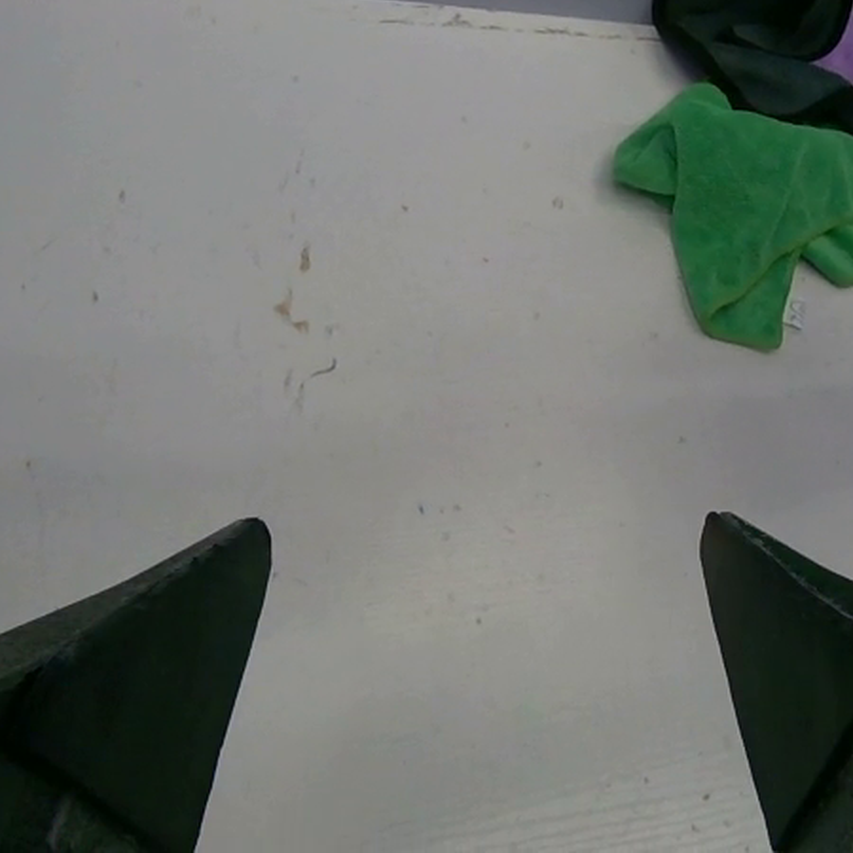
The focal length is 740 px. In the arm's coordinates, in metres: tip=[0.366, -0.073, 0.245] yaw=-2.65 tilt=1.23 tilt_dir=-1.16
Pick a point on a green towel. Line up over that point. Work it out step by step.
Green towel: pixel (766, 194)
Going straight down, the gripper lands at: (393, 625)
Gap right in the image ≈ 0.214 m
Gap up in the image ≈ 0.266 m
Image right, in the arm's axes = (cos(yaw), sin(yaw)) = (cos(-2.65), sin(-2.65)) = (-0.882, -0.472)
Image up, in the arm's axes = (-sin(yaw), cos(yaw)) = (0.472, -0.882)
Move = gap right × image right + gap up × image up = 0.214 × (-0.882, -0.472) + 0.266 × (0.472, -0.882) = (-0.063, -0.336) m
Target = tip + move = (0.366, -0.073) + (-0.063, -0.336) = (0.303, -0.409) m
Length of the move = √((-0.063)² + (-0.336)²) = 0.342 m
Lined up before the move (within 0.02 m)? 0.342 ≥ 0.02, so no
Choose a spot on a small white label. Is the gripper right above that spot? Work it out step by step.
Small white label: pixel (795, 313)
Going straight down, the gripper lands at: (393, 625)
Gap right in the image ≈ 0.250 m
Gap up in the image ≈ 0.206 m
Image right, in the arm's axes = (cos(yaw), sin(yaw)) = (cos(-2.65), sin(-2.65)) = (-0.882, -0.472)
Image up, in the arm's axes = (-sin(yaw), cos(yaw)) = (0.472, -0.882)
Move = gap right × image right + gap up × image up = 0.250 × (-0.882, -0.472) + 0.206 × (0.472, -0.882) = (-0.123, -0.300) m
Target = tip + move = (0.366, -0.073) + (-0.123, -0.300) = (0.243, -0.373) m
Length of the move = √((-0.123)² + (-0.300)²) = 0.324 m
Lined up (within 0.02 m)? 0.324 ≥ 0.02, so no
